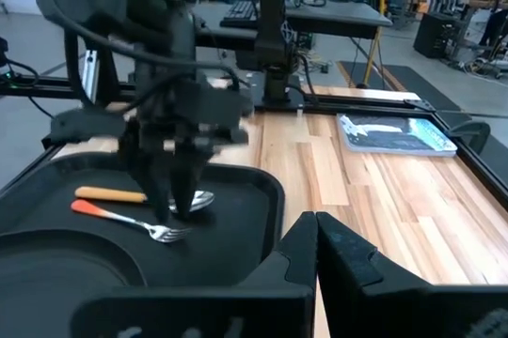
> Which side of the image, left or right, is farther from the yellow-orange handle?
right
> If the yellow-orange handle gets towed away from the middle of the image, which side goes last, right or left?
right
